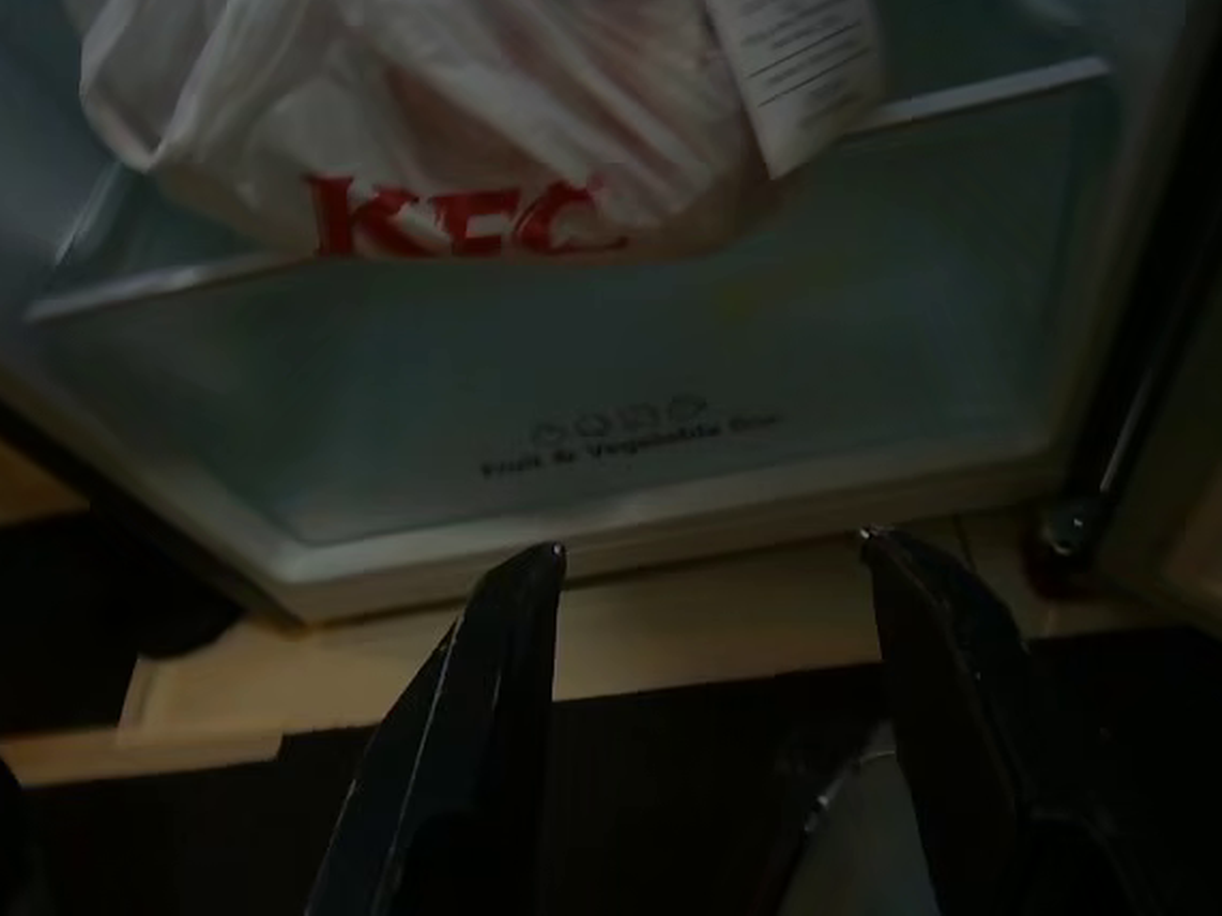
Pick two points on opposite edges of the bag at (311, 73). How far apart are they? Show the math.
Actual size ≈ 17.5 cm
Opposite edges: (82, 73), (728, 73)
Size in the image = 728 − 82 = 646 px
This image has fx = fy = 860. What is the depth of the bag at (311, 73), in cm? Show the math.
Distance = focal length × actual size / size in the image = 860 × 17.5 / 646 = 23.3 cm
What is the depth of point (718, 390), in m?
0.448
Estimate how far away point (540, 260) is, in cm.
27.9
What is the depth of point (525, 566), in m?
0.095
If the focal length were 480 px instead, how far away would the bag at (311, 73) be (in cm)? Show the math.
Distance = focal length × actual size / size in the image = 480 × 17.5 / 646 = 13.0 cm
